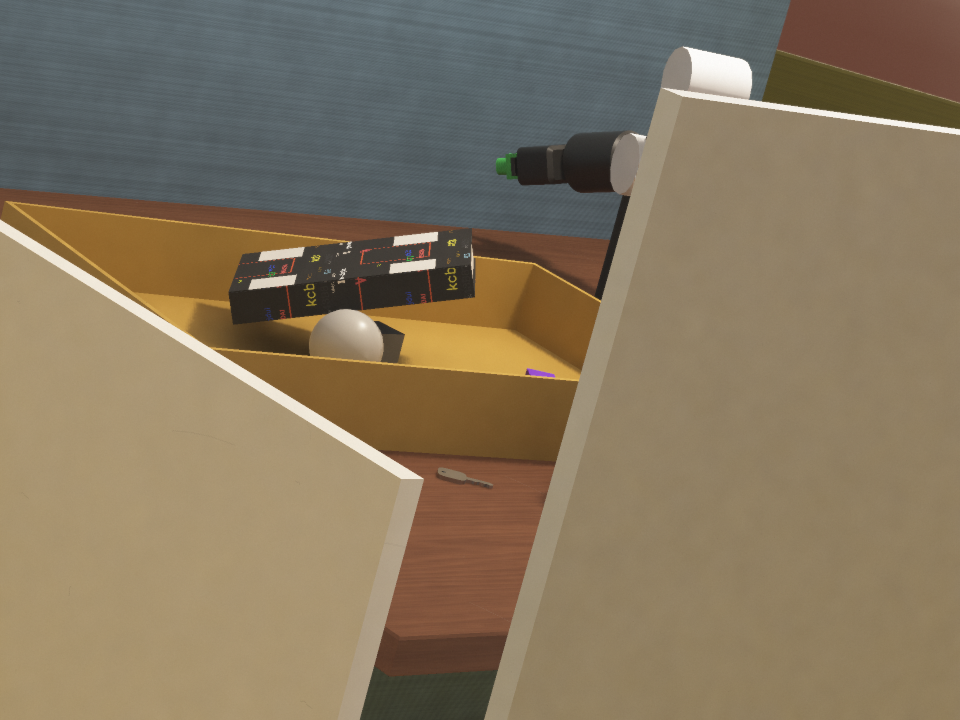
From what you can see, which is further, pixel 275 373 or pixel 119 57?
pixel 119 57

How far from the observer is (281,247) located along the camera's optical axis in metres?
2.662

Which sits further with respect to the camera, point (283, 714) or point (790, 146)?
point (283, 714)

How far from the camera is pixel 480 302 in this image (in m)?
2.814

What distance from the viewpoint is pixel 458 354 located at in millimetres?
2686

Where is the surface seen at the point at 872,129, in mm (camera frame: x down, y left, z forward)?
(-151, -258, 1812)

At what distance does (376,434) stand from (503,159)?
3.010 ft

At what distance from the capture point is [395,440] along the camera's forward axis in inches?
91.09

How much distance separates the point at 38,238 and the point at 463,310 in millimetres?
531

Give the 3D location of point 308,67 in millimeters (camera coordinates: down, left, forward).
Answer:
(-327, 192, 3082)

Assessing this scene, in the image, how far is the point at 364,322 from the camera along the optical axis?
244.7 centimetres

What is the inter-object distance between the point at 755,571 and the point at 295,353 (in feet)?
2.436

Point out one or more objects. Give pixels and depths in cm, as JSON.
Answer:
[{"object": "book", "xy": [353, 276], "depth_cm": 247.0}, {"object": "key", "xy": [459, 478], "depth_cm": 227.5}]

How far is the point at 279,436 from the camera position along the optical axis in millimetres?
1912

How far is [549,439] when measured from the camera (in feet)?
7.887

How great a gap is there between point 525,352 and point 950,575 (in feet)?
2.624

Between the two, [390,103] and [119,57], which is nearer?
[119,57]

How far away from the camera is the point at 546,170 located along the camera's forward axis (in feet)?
10.108
